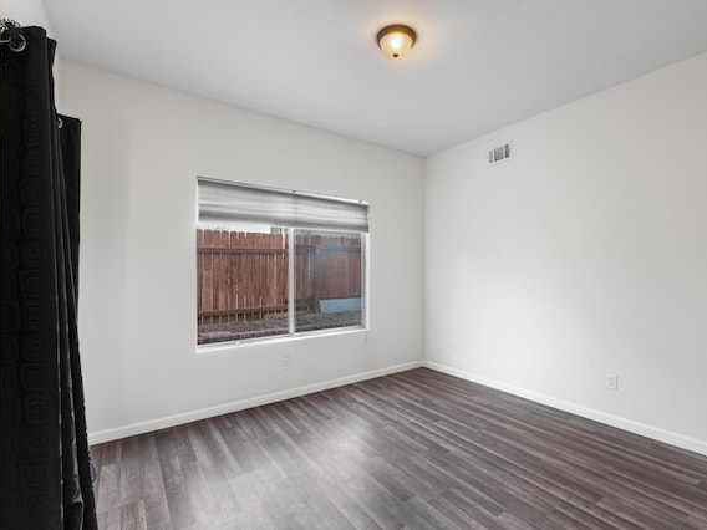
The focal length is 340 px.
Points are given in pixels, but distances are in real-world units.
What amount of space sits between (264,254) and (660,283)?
3488mm

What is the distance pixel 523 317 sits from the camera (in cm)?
349

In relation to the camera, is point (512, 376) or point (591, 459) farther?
point (512, 376)

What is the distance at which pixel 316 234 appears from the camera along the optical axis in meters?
3.90

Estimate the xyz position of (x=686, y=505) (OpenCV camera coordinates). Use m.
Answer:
(1.88, 1.36, 1.85)

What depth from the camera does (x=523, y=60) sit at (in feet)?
8.09

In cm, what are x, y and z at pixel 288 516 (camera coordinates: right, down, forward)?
(-35, 135, 184)

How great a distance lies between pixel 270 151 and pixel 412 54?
64.9 inches

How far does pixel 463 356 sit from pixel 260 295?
248 centimetres

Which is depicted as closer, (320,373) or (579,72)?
(579,72)

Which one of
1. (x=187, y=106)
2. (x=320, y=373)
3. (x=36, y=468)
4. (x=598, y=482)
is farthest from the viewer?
(x=320, y=373)

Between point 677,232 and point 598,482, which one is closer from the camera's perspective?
point 598,482

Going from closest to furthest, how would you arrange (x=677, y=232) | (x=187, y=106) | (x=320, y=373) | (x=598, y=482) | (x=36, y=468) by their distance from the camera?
1. (x=36, y=468)
2. (x=598, y=482)
3. (x=677, y=232)
4. (x=187, y=106)
5. (x=320, y=373)

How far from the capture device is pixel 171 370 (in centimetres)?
294

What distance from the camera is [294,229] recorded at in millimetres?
3707

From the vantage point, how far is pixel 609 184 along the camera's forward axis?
9.37 ft

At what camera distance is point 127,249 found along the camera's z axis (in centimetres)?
277

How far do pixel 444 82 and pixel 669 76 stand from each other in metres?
1.69

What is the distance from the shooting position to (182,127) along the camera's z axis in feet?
9.87

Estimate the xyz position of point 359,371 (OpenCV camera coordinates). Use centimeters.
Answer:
(7, 126, 402)

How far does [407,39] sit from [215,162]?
1.93 m

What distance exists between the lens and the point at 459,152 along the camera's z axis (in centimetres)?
417

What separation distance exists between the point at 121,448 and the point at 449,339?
11.1ft
